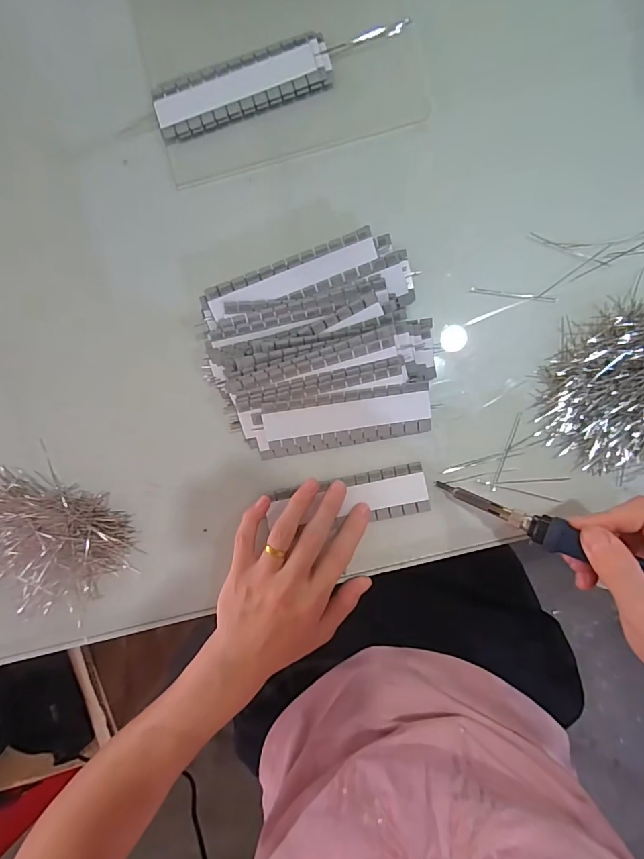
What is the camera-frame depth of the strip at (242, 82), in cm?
32.4
